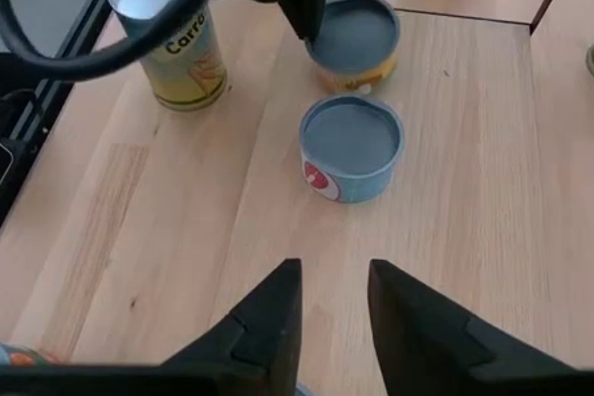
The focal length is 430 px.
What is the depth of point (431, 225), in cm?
27.5
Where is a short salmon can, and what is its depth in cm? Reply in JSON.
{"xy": [353, 47], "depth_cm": 30.0}
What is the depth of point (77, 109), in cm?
38.0
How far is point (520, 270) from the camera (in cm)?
26.2
